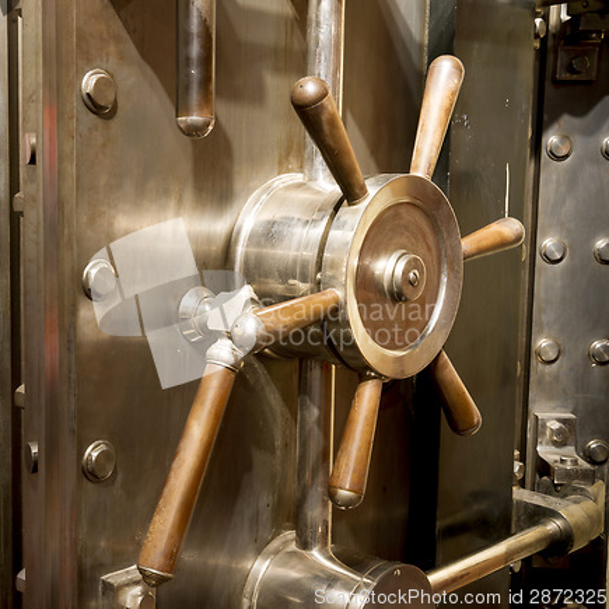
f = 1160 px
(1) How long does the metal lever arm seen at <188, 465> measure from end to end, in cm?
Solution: 22.6cm.
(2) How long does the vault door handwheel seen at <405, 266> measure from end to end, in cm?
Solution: 43.7cm.
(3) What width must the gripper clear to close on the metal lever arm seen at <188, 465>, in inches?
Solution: 1.1in.
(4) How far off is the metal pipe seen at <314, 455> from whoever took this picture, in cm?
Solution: 124.4cm.
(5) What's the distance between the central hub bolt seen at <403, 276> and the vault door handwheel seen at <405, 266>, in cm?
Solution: 0.9cm.
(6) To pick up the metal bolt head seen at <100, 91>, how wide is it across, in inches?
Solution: 1.6in.
